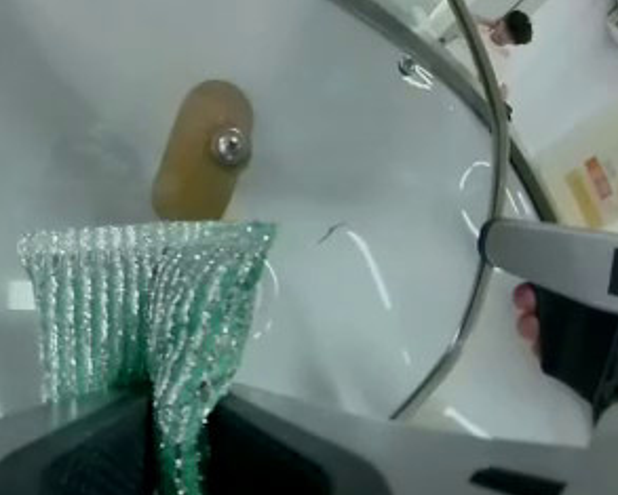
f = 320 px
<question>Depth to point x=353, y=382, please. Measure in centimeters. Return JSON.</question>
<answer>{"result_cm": 26.7}</answer>
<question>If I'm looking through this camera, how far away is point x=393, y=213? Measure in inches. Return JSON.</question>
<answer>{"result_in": 11.1}</answer>
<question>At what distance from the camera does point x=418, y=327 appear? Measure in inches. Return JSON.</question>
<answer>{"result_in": 11.9}</answer>
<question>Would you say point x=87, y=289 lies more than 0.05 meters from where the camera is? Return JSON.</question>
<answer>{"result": true}</answer>
